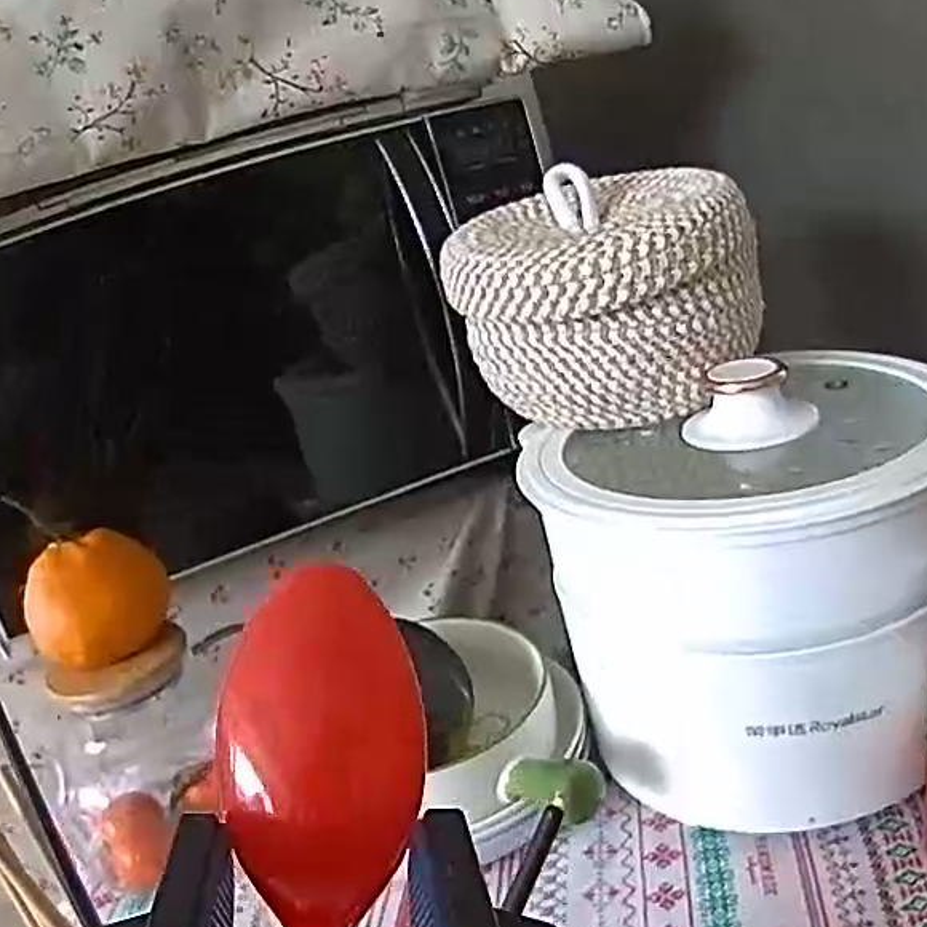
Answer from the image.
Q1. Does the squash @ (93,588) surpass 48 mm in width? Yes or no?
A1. yes

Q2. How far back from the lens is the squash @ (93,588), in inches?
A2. 19.9

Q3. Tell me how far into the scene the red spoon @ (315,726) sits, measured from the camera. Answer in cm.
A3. 12.1

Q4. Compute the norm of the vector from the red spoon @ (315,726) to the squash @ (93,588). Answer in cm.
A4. 40.3

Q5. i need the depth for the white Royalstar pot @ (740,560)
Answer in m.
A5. 0.363

